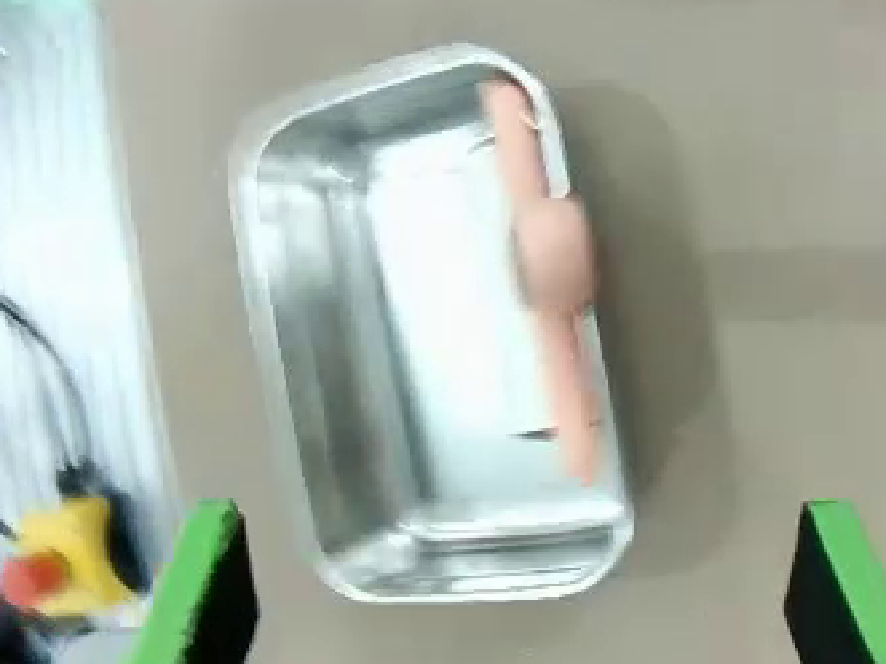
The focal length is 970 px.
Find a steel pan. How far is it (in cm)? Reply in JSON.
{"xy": [434, 327], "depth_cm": 39.0}
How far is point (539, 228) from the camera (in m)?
0.298
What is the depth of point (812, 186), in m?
0.336
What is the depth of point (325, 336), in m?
0.379
